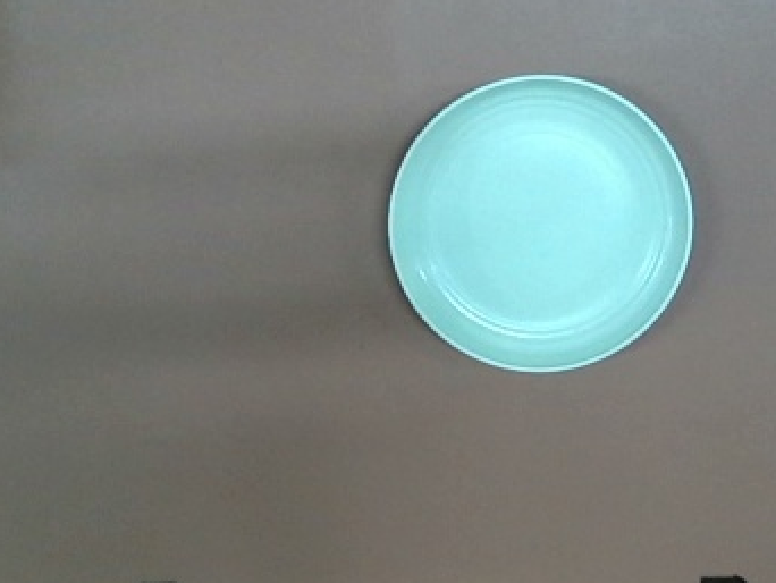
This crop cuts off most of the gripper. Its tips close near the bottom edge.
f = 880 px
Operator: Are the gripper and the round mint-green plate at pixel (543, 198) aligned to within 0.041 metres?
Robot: No.
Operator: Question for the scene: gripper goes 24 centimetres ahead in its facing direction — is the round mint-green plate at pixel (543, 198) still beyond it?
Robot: Yes.
